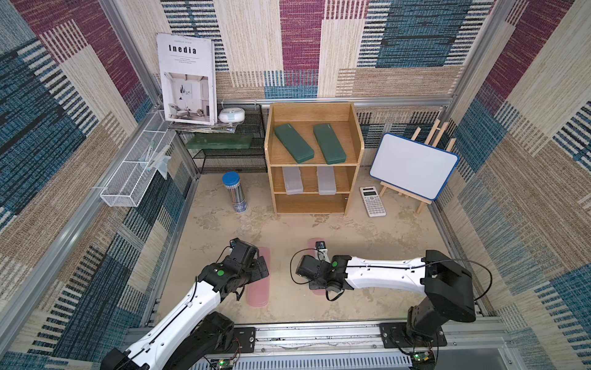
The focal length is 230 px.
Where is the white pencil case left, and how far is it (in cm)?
(293, 181), 93.3 cm
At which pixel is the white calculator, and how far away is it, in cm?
(372, 202), 107.6 cm
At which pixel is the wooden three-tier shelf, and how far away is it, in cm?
(317, 149), 85.8 cm
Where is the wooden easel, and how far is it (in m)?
(385, 185), 1.065 m
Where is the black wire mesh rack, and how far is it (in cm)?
(208, 161), 120.8 cm
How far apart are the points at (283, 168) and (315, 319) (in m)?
0.572
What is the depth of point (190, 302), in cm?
49.8
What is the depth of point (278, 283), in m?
0.864
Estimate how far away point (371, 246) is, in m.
0.959
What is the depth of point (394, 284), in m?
0.500
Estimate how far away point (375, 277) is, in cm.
52.1
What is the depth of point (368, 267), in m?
0.541
